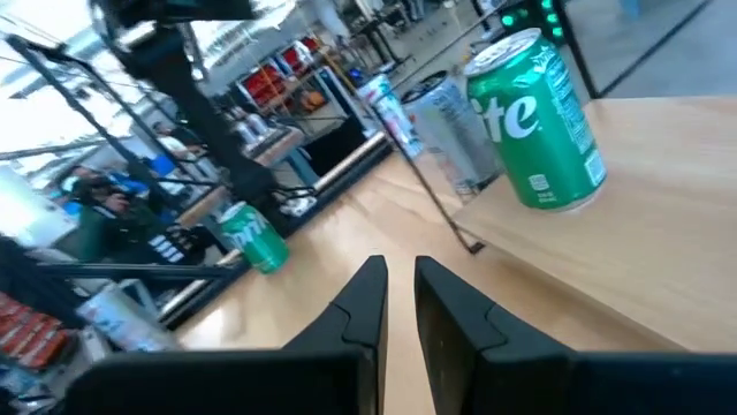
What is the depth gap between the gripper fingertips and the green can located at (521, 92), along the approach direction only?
15.5 centimetres
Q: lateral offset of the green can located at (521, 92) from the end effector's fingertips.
8.8 centimetres to the right
